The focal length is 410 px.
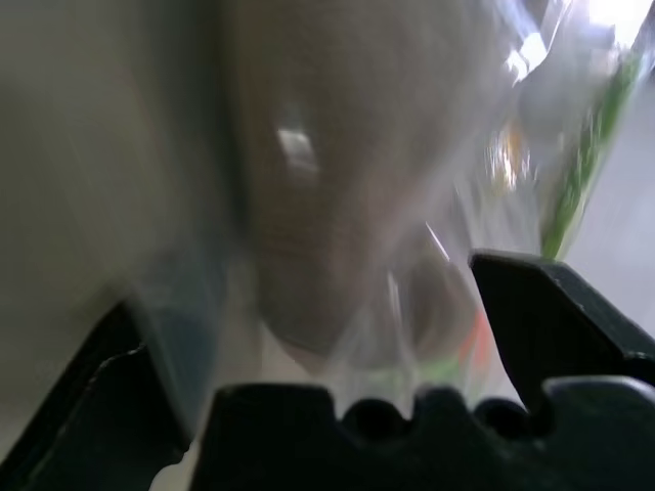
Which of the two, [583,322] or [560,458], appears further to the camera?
[583,322]

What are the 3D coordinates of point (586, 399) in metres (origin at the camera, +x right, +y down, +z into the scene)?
(0.029, 0.017, 0.044)

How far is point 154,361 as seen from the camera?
0.07 meters

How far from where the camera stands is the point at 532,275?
74mm

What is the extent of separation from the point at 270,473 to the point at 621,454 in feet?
0.13

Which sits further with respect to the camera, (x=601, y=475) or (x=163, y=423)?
(x=163, y=423)

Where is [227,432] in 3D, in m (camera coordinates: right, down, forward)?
(-0.012, 0.022, 0.048)

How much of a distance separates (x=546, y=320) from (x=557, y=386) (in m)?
0.03

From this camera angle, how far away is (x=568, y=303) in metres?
0.07

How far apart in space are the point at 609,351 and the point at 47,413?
0.08m

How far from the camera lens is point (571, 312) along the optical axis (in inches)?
2.69

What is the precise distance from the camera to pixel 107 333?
65 millimetres

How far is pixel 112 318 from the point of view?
2.65 inches

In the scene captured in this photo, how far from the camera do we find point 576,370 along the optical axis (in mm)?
68

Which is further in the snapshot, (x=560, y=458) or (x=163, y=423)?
(x=163, y=423)

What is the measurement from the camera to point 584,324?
6.7 cm

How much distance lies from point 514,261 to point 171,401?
0.227ft

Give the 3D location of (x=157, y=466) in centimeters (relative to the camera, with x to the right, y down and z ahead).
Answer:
(-3.0, 3.9, 7.1)

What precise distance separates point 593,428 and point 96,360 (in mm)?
67

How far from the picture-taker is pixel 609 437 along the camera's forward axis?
45mm
